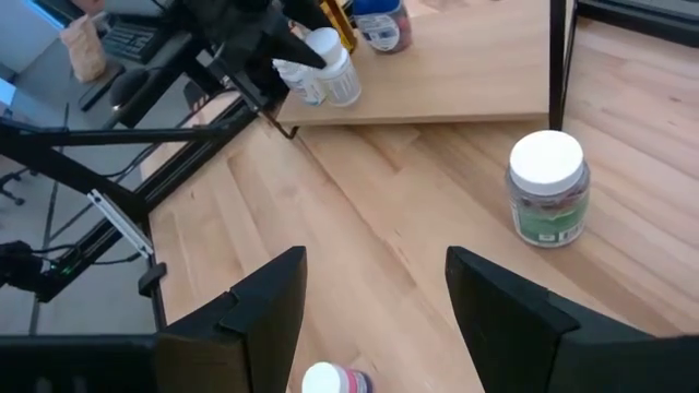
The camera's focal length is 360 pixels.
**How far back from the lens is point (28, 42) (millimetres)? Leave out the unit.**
3550

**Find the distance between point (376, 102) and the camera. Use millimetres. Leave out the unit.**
492

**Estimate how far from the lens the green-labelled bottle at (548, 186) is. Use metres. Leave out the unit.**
0.263

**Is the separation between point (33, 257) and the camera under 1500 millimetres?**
yes

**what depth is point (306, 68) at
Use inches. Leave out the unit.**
19.6

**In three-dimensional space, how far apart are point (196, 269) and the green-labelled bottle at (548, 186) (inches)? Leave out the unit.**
20.0

